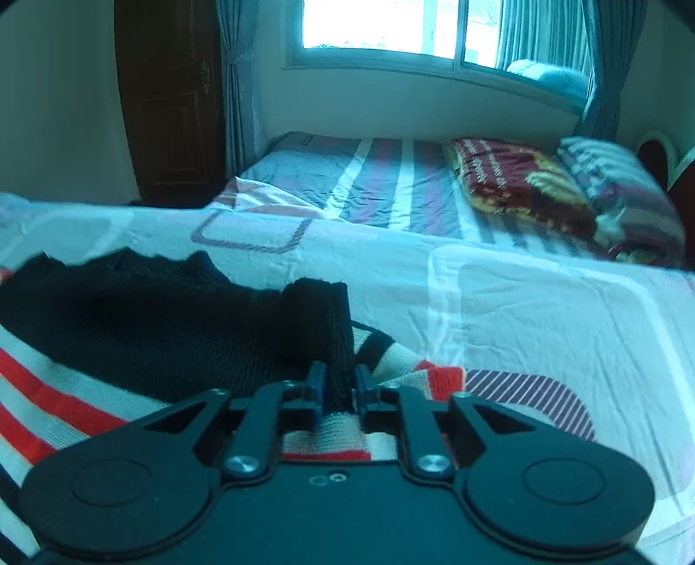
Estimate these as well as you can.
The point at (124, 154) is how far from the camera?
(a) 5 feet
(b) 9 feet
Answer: a
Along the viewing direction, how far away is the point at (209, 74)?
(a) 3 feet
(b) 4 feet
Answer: b
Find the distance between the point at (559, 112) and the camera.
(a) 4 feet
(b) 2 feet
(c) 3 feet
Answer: a
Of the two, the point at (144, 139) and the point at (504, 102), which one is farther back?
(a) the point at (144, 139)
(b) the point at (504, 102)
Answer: a
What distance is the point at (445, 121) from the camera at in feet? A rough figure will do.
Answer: 5 feet
